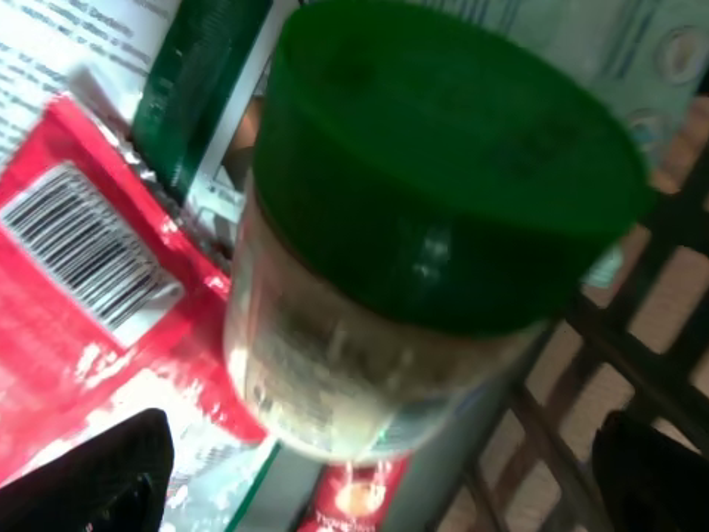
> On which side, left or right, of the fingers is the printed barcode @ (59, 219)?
Left
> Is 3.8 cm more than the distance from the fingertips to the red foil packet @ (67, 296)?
Nope
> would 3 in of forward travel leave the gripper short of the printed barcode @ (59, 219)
Nope
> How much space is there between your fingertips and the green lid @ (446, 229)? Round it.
Approx. 2 in
